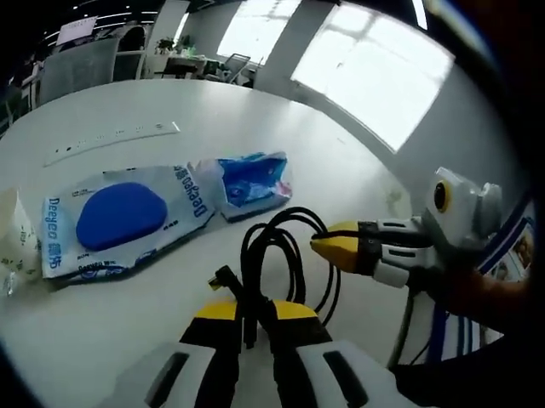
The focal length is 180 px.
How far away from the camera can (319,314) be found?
0.186m

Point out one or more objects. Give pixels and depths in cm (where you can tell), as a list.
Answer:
- blue tissue pack (251, 183): 24.5 cm
- coiled black cable (277, 246)
- blue lid (119, 217): 14.8 cm
- white table (213, 110): 40.4 cm

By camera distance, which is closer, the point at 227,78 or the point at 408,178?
the point at 408,178

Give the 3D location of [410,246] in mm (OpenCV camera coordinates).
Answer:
(145, 32, 138)

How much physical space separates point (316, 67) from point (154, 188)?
2564mm

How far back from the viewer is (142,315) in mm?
120

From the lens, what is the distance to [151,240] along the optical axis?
0.522 ft

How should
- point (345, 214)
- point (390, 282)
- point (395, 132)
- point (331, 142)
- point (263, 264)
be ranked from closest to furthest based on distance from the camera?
point (390, 282)
point (263, 264)
point (345, 214)
point (331, 142)
point (395, 132)

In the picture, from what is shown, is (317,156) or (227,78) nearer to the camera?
(317,156)

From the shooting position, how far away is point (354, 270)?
13.6 centimetres

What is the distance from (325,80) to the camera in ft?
5.655

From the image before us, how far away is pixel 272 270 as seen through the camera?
20.1 centimetres

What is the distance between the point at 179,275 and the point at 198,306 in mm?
36

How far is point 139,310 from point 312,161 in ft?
1.383

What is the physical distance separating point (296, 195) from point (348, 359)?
0.270 metres

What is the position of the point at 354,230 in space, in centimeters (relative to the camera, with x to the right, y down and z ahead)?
(8.3, 1.5, 15.6)

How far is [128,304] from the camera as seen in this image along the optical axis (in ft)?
0.389

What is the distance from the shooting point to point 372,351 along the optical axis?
0.167 m
